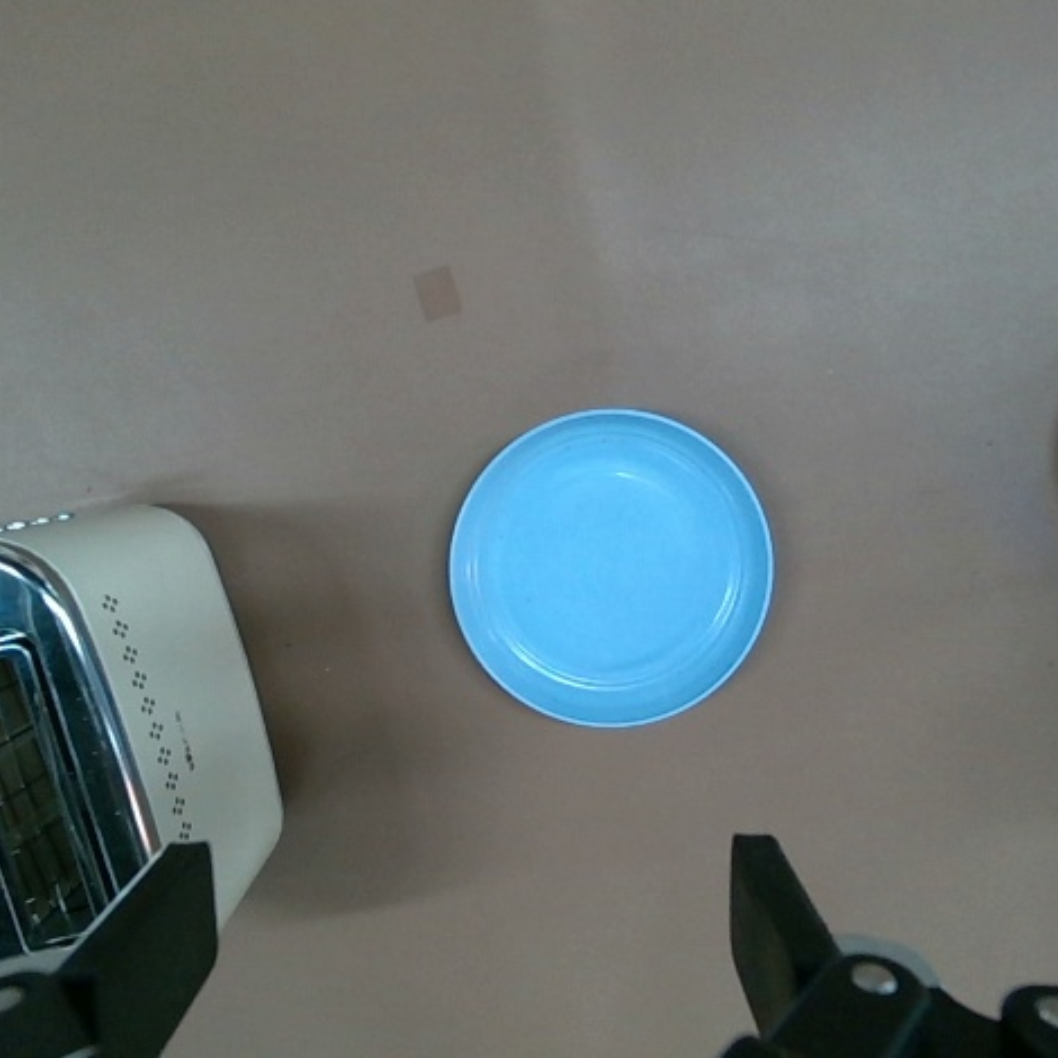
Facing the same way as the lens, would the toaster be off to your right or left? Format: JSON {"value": "left"}
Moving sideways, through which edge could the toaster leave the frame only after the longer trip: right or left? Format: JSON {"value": "right"}
